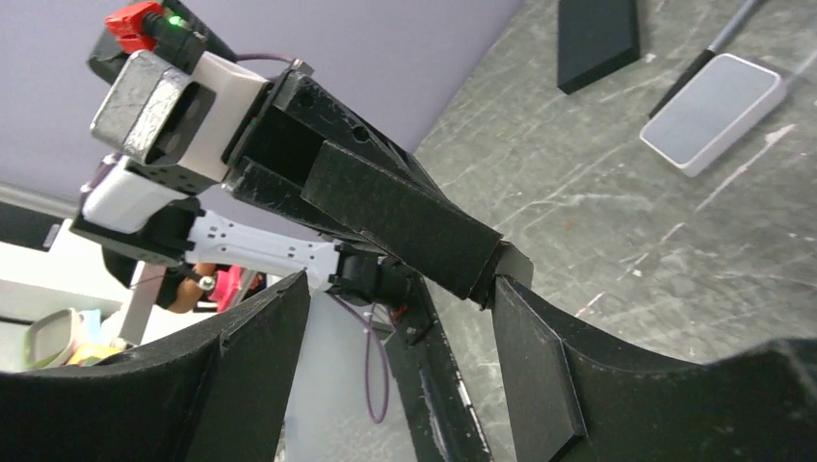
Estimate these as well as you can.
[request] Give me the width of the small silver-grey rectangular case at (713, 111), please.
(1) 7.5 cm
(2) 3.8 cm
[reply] 1
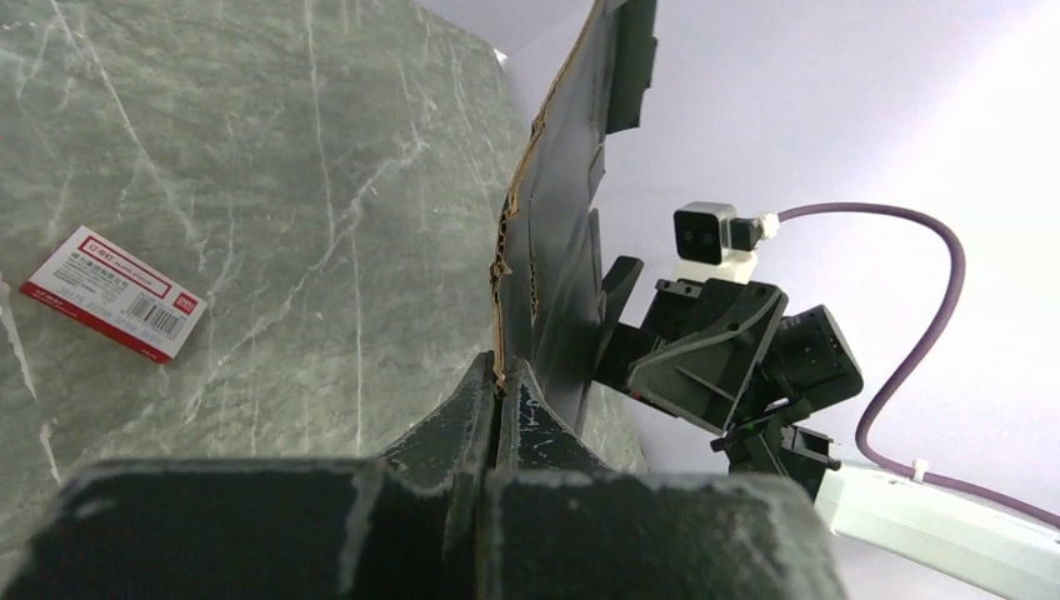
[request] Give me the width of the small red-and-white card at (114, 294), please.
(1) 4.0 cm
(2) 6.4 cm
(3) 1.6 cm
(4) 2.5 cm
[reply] 1
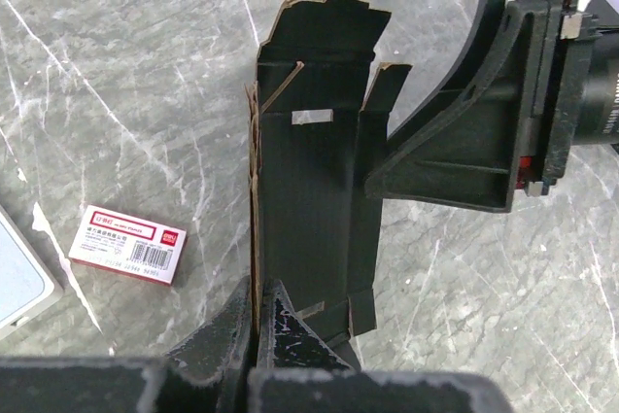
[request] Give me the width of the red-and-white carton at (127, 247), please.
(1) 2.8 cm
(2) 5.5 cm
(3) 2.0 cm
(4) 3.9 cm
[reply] 4
